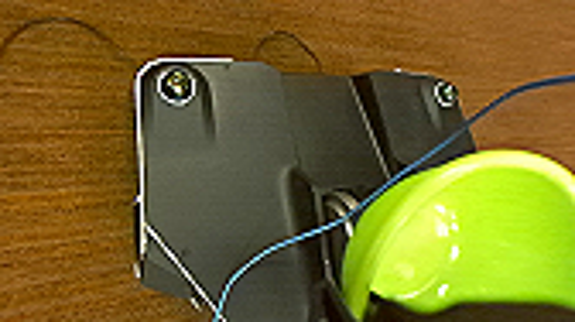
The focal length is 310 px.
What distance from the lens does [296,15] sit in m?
0.790

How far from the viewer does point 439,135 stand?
64.2 centimetres

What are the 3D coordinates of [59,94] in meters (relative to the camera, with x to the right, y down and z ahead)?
(-0.467, -0.138, 0.639)

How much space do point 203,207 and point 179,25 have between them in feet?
1.535

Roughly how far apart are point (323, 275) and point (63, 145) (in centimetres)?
54.1

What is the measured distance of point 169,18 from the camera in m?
0.689

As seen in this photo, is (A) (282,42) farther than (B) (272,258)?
Yes

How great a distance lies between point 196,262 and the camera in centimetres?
39.6

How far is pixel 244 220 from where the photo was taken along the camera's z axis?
0.432 meters

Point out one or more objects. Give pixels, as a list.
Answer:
- lime green bowl (480, 234)

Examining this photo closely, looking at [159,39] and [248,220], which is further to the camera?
[159,39]

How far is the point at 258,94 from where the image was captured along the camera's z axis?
511mm

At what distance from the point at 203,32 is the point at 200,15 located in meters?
0.061

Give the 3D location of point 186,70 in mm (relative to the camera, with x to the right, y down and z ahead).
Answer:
(-153, -138, 472)

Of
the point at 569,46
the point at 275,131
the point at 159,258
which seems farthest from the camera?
the point at 569,46

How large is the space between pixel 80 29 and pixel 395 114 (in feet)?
2.191

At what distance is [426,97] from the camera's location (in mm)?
662

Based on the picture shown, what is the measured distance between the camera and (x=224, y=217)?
0.426 m
